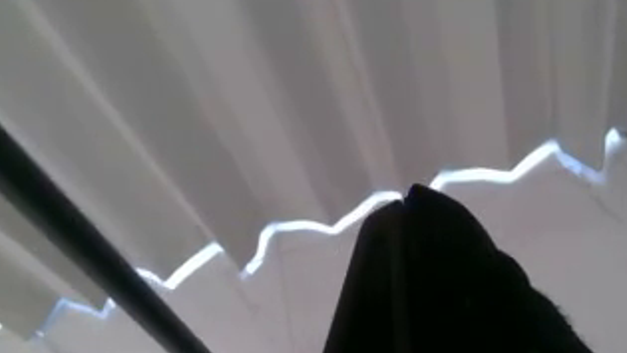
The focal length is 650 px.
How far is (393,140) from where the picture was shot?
1.26 meters

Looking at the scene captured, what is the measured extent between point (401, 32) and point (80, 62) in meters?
0.49

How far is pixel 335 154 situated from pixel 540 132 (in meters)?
0.43

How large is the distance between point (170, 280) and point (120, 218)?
0.24 meters

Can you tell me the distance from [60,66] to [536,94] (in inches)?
32.63

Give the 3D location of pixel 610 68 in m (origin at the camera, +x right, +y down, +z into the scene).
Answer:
(0.536, -0.194, 1.154)

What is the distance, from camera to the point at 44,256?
4.350ft

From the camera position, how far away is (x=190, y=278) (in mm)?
1473

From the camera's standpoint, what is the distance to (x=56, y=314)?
1485mm

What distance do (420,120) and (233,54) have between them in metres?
0.39

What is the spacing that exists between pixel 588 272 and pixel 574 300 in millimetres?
69

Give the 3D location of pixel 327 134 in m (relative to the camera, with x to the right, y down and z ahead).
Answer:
(0.029, -0.076, 1.223)

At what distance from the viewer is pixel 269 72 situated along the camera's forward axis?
3.553 ft

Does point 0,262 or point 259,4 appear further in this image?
point 0,262

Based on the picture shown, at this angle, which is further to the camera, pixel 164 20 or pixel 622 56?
pixel 622 56

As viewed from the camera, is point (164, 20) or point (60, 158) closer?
point (164, 20)

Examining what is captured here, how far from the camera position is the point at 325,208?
4.616 feet

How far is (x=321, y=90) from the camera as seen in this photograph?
44.87 inches

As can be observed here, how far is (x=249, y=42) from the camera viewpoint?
1.03m

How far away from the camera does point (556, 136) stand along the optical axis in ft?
4.38

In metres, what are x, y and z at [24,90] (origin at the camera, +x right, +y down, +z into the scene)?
(-0.441, -0.129, 1.035)
